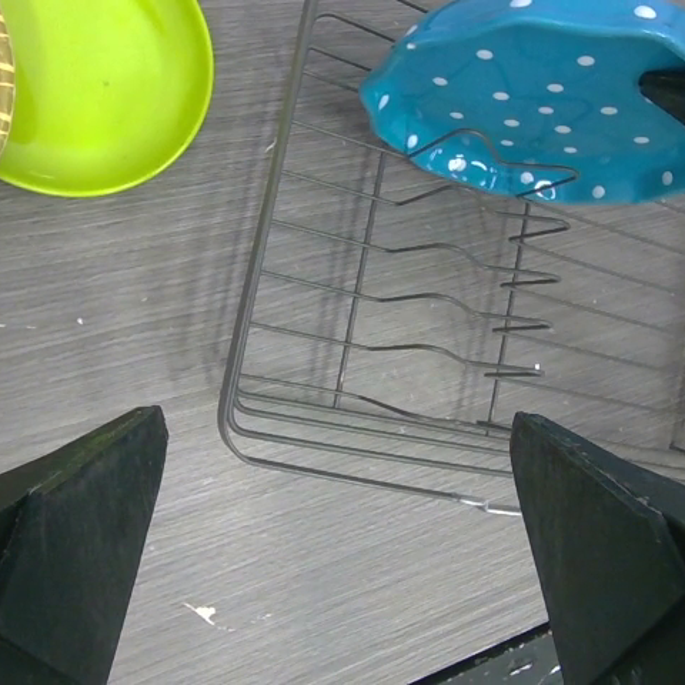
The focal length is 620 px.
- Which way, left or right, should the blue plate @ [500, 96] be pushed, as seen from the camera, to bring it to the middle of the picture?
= left
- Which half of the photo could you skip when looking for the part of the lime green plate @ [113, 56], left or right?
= right
